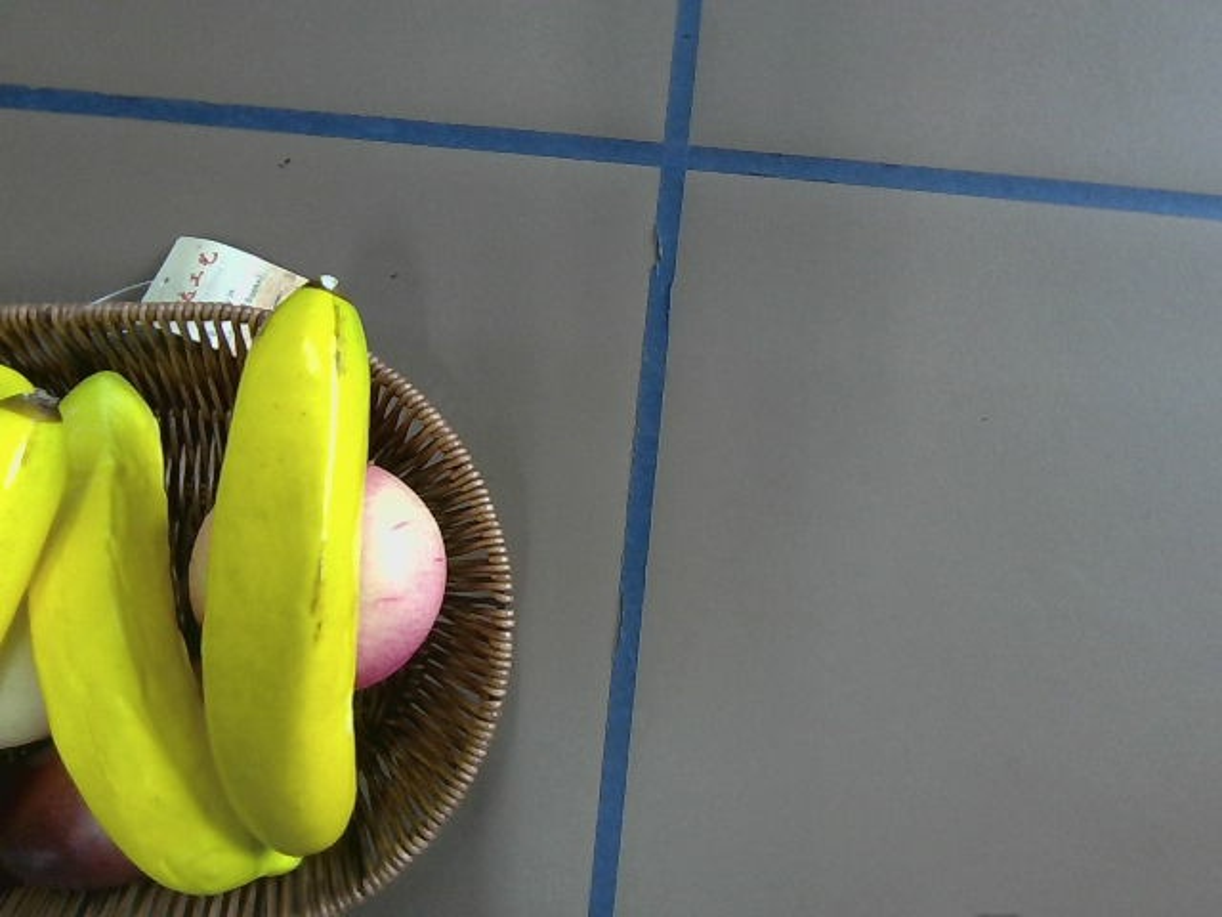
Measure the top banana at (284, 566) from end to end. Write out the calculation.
Real size ≈ 16.0 cm
Opposite edges: (274, 846), (294, 292)
Size in pixels = √((294 - 274)² + (846 - 292)²) = 554 px
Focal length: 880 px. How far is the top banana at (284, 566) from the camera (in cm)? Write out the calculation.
Depth = focal length · real size / size in pixels = 880 · 16.0 / 554 = 25.4 cm
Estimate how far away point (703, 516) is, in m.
0.358
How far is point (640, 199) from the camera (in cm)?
36.1
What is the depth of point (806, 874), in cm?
35.4
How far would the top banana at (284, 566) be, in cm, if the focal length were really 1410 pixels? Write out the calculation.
Depth = focal length · real size / size in pixels = 1410 · 16.0 / 554 = 40.7 cm
